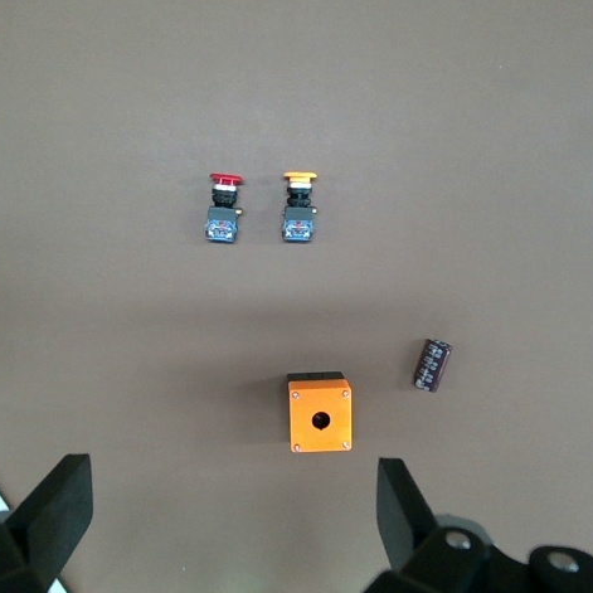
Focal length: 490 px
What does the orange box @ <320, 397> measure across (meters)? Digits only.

0.071

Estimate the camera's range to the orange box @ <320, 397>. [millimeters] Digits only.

569

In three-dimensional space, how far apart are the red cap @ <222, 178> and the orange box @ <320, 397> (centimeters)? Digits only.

27.7

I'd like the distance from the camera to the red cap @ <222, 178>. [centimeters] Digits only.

55.5

